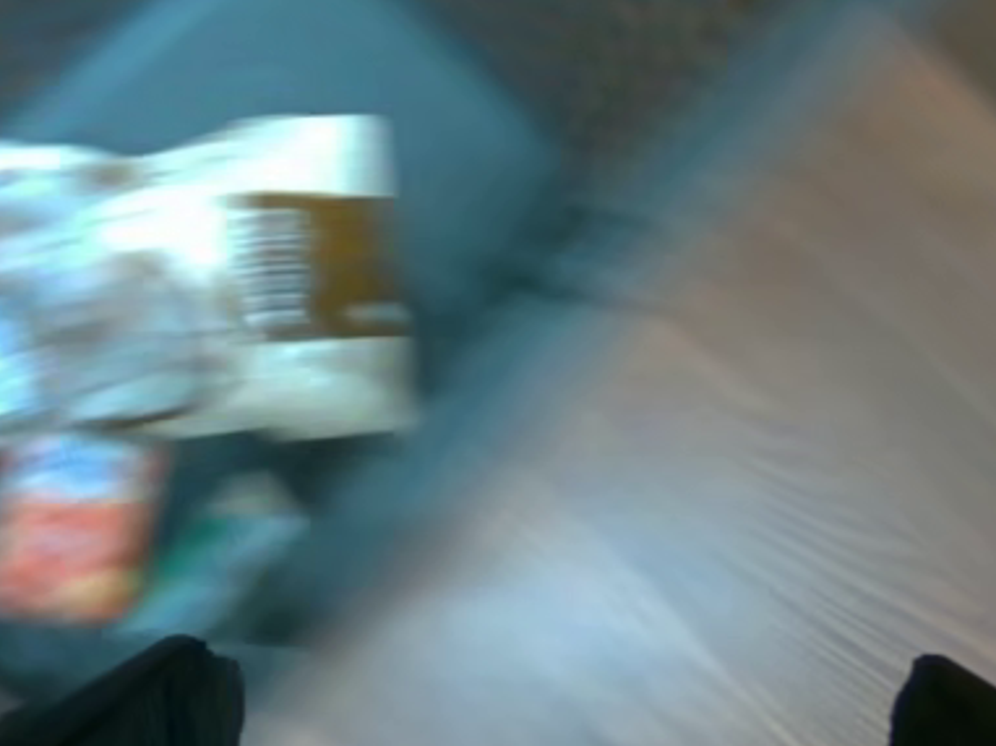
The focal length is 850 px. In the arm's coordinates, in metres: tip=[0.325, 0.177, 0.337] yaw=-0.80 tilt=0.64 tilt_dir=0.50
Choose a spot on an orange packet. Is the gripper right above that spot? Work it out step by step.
Orange packet: pixel (71, 509)
Where the gripper would land: (427, 561)
Offset right in the picture: about -0.150 m
Offset up in the picture: about 0.022 m
Picture right, in the arm's axes = (cos(yaw), sin(yaw)) = (cos(-0.80), sin(-0.80)) = (0.697, -0.717)
Picture up, in the arm's axes = (-sin(yaw), cos(yaw)) = (0.717, 0.697)
Move = offset right * picture right + offset up * picture up = -0.150 * (0.697, -0.717) + 0.022 * (0.717, 0.697) = (-0.089, 0.123) m
New position = tip + move = (0.325, 0.177) + (-0.089, 0.123) = (0.236, 0.300) m
Length of the move = sqrt((-0.089)^2 + 0.123^2) = 0.152 m
Lined up (within 0.02 m)? 0.152 >= 0.02, so no
